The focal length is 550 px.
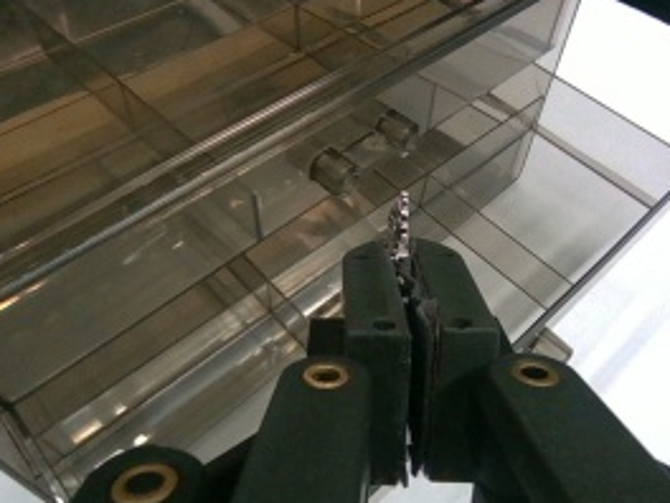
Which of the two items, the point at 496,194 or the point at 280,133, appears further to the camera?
the point at 496,194

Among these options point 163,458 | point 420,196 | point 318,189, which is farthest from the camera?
point 420,196

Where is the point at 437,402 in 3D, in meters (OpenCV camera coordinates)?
(0.015, 0.022, 0.080)

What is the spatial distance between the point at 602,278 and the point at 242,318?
0.16 metres

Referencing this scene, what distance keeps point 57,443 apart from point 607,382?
18.7cm

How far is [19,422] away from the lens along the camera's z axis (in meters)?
0.12

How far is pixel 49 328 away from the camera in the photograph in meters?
0.12

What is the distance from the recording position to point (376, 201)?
185mm

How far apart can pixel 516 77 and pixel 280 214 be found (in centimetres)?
11.3

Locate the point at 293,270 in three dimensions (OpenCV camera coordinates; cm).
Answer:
(-1.3, 0.6, 17.3)

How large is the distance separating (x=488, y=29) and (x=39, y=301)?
0.489 feet

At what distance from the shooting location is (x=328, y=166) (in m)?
0.15

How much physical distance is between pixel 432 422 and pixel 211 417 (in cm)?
12.9

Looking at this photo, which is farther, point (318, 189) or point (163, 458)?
point (318, 189)

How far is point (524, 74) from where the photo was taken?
208 millimetres

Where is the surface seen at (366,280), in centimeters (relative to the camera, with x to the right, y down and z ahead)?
(0.6, 0.5, 9.5)

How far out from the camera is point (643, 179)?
0.686 feet

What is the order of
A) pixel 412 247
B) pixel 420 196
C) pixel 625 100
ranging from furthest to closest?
pixel 625 100 > pixel 420 196 > pixel 412 247

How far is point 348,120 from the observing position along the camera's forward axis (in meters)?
0.15

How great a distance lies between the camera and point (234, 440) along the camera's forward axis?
0.621 feet

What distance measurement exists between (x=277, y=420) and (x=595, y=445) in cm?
3.6

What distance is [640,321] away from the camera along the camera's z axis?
0.731 feet
